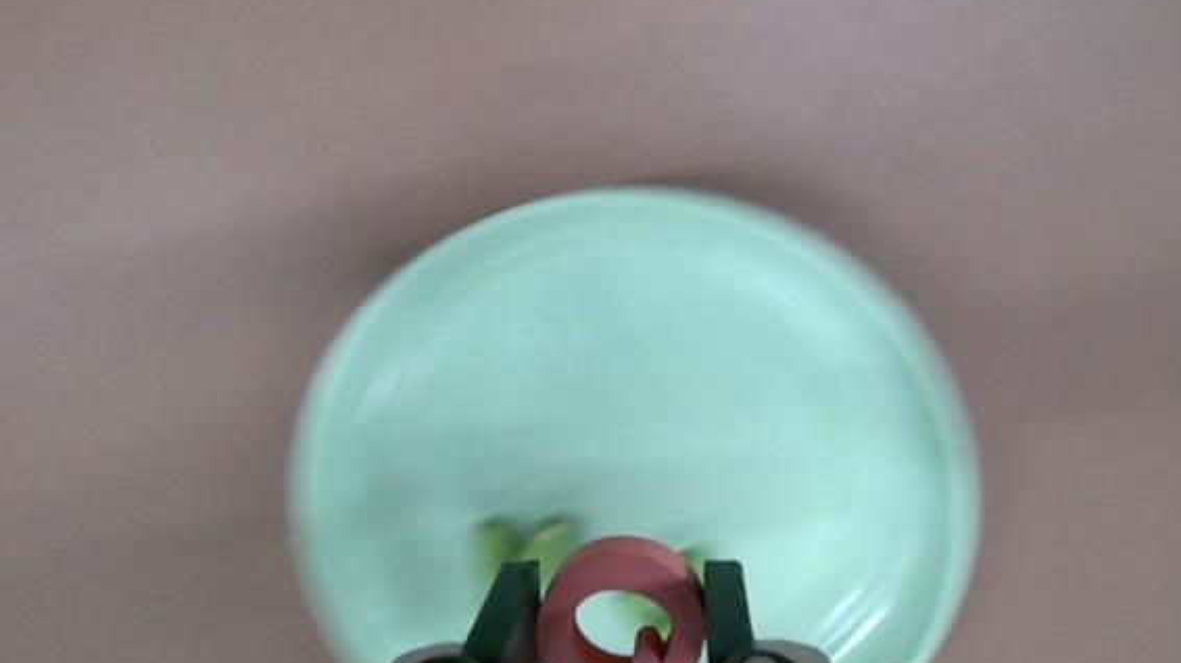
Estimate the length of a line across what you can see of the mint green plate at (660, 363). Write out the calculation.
Physical size ≈ 19.2 cm
Edge pixels: (297, 436), (969, 441)
Size in the image = √((969 − 297)² + (441 − 436)²) = 672 px
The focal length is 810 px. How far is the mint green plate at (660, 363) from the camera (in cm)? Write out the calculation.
Depth = focal length × physical size ÷ size in the image = 810 × 19.2 ÷ 672 = 23.1 cm
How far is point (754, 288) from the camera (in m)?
0.239
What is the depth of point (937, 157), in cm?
23.5
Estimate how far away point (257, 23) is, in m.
0.234
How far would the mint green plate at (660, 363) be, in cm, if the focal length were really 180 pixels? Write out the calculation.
Depth = focal length × physical size ÷ size in the image = 180 × 19.2 ÷ 672 = 5.1 cm
